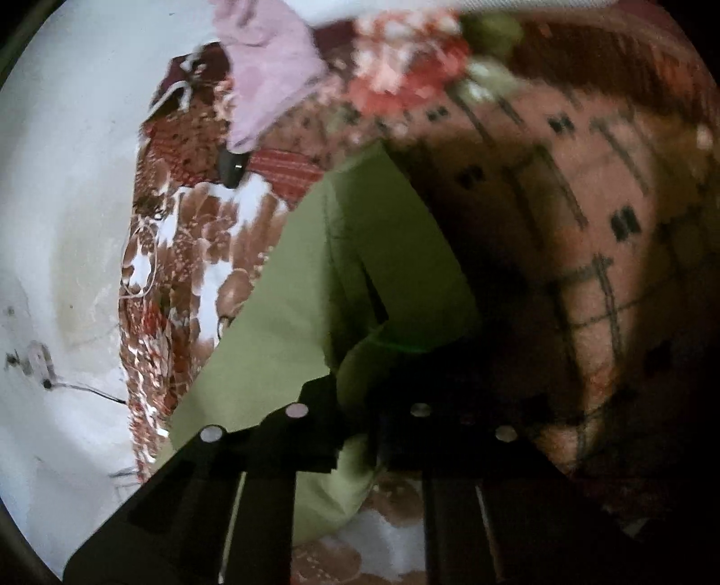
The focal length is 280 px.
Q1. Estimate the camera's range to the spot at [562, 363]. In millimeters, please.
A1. About 86 mm.

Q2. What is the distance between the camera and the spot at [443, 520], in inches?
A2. That's 1.6 in.

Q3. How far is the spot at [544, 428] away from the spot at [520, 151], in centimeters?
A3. About 12.5 cm.

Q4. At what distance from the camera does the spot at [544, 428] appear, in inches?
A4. It's 3.4 in away.

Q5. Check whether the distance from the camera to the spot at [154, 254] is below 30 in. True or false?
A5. True.

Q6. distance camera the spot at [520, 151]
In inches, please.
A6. It's about 4.1 in away.

